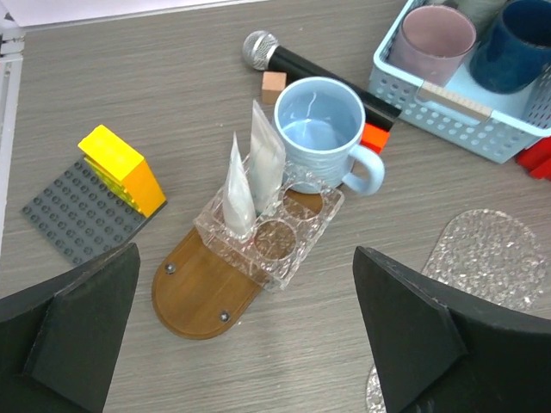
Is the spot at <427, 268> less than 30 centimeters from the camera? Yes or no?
No
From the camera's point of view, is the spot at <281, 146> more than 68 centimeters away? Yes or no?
No
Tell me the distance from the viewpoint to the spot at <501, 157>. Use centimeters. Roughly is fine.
Close to 47 centimeters.
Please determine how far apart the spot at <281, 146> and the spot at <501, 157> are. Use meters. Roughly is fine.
Somewhere around 0.34 meters.
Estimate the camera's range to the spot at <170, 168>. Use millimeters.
Depth: 469 millimeters.
